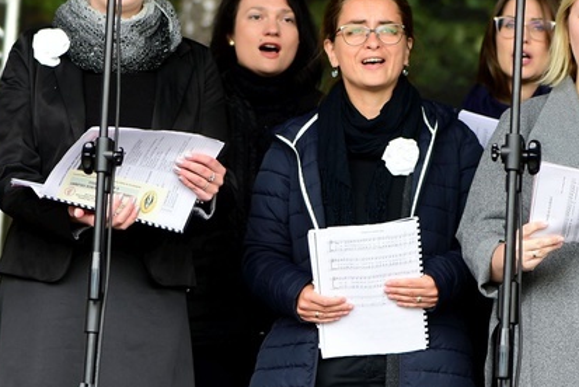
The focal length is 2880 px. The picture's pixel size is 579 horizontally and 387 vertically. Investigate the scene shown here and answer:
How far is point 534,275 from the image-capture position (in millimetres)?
7213

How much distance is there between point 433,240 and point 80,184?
44.1 inches

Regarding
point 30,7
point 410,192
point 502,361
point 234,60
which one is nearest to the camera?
point 502,361

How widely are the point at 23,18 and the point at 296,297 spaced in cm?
1362

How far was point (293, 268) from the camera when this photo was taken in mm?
7432

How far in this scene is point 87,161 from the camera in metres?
6.55

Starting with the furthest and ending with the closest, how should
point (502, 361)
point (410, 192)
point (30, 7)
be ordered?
point (30, 7) > point (410, 192) > point (502, 361)

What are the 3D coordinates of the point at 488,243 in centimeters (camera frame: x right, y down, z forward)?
(49, 12, 711)

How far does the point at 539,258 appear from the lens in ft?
22.3

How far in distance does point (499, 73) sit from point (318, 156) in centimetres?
182

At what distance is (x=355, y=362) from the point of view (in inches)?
288

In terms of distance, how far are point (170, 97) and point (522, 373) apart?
1.16 meters

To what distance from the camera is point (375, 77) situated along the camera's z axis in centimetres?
781

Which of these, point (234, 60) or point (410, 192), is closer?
point (410, 192)

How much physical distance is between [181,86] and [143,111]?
0.15m

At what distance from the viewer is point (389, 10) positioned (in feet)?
26.1

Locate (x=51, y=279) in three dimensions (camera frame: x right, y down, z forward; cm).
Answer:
(-59, 21, 714)

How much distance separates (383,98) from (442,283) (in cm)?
83

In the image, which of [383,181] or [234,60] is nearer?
[383,181]

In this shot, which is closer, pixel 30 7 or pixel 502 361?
pixel 502 361

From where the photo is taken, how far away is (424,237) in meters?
7.53

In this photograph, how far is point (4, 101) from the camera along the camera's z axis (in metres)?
7.33

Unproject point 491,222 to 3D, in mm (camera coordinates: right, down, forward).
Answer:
(508, 72, 7261)
